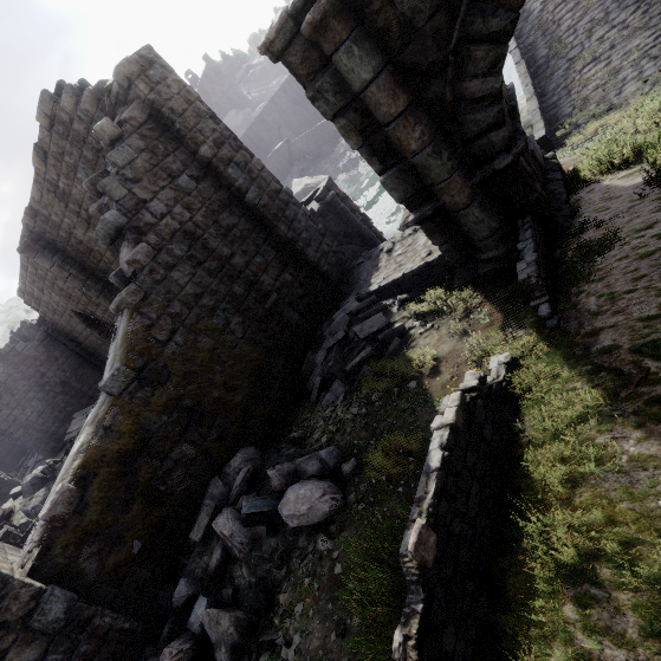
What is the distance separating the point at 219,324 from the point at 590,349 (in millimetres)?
6707

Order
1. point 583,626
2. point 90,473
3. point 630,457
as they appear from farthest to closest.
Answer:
point 90,473
point 630,457
point 583,626

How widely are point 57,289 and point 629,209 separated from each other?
69.0ft

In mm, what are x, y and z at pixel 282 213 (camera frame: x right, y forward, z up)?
(-1323, 10111, 3124)

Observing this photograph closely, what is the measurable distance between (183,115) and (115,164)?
215cm

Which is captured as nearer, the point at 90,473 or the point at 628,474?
the point at 628,474

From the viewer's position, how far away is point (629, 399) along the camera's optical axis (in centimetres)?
374

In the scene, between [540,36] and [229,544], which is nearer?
[229,544]

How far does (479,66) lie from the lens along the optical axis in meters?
5.47

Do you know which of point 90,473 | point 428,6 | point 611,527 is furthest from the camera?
point 90,473

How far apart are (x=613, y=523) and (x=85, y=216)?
49.9 ft

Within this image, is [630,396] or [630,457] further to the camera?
[630,396]

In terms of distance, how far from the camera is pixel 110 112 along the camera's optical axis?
8828 millimetres

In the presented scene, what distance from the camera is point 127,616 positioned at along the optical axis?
222 inches

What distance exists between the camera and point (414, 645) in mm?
2869

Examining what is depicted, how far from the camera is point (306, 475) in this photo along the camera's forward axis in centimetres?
623

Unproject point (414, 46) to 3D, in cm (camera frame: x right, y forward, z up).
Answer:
(118, 549, 403)

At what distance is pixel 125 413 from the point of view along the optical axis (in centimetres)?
660

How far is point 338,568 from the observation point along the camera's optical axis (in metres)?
4.76

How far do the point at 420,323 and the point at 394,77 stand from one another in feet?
14.2

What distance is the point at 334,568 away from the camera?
4.84 metres

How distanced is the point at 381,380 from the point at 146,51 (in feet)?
29.6

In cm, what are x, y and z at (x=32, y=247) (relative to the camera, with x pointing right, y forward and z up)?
(-1182, 1447, 327)
